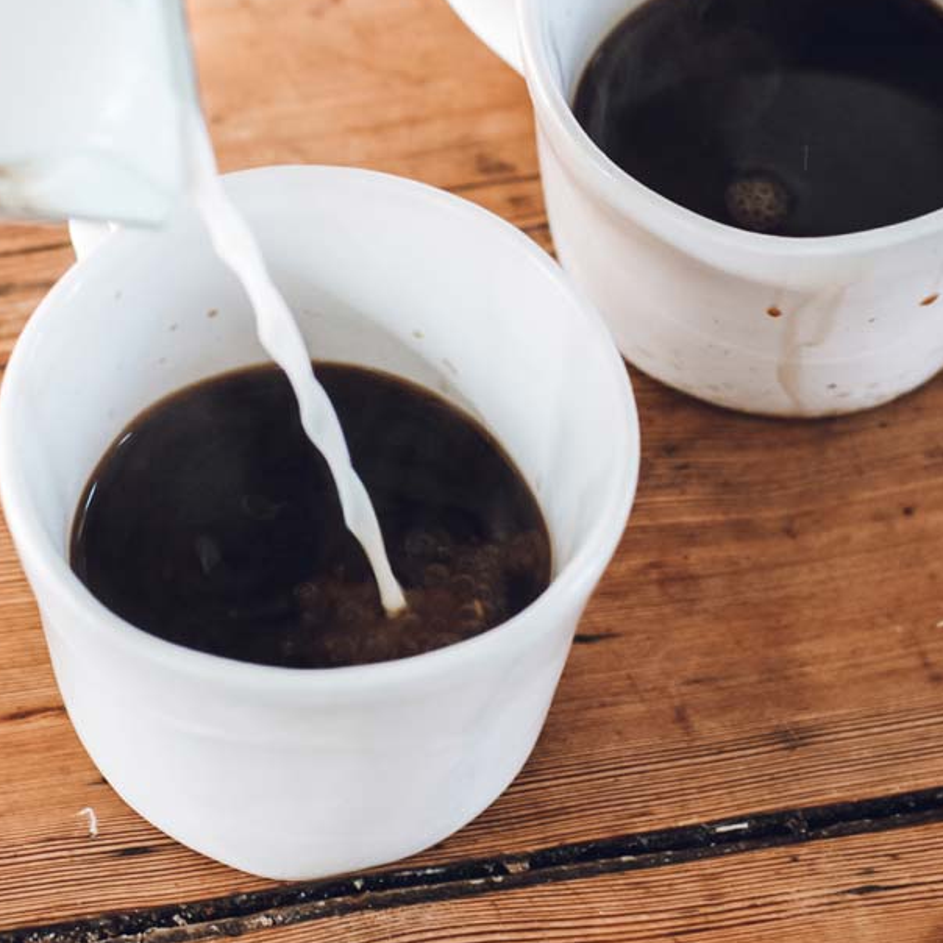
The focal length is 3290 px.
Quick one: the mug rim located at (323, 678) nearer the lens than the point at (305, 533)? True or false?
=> True
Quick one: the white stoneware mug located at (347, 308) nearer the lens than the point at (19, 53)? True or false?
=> False
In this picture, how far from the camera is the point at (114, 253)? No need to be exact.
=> Roughly 46 cm
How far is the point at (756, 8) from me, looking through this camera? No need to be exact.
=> Roughly 53 cm
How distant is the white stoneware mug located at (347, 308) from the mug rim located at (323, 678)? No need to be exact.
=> Roughly 8 cm
